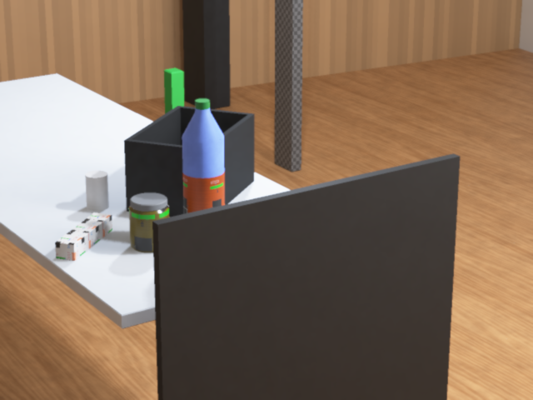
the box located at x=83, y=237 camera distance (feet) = 9.1
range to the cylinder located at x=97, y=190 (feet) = 9.9
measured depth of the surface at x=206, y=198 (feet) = 9.2
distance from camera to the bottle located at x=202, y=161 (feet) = 9.1
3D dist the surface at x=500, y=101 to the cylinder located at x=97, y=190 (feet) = 12.0
